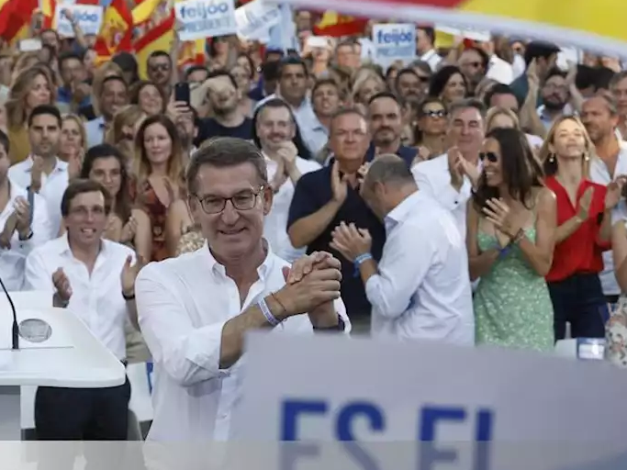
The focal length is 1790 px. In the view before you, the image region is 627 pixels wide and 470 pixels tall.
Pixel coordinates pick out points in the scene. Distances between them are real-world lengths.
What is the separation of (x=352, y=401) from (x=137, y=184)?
23.5ft

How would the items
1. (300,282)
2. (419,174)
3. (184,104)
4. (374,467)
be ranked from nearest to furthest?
(374,467) → (300,282) → (419,174) → (184,104)

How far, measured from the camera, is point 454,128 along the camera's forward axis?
9.89 metres

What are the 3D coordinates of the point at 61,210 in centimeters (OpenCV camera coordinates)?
(-119, -12, 851)

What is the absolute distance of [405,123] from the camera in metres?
12.8

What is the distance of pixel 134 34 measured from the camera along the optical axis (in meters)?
21.2

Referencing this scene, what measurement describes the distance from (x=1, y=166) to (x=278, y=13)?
337 inches

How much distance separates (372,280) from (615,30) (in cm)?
509

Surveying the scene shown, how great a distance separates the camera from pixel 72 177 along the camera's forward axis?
406 inches

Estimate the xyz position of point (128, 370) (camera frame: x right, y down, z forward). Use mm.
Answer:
(-858, 627, 8304)

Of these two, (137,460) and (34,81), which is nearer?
(137,460)

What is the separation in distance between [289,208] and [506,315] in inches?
53.9

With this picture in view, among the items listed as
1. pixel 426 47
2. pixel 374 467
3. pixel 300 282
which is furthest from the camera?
pixel 426 47

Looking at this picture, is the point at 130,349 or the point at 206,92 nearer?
the point at 130,349

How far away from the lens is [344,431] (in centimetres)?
277

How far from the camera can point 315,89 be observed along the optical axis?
12868mm

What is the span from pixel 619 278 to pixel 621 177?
1100 mm

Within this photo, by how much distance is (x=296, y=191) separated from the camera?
29.6 ft

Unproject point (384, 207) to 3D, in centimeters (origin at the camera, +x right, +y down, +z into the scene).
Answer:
(31, -12, 780)

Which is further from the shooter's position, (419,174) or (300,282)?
(419,174)

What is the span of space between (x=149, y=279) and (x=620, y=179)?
5371 millimetres

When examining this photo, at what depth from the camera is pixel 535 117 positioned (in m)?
12.5

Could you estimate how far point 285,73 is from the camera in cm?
1392
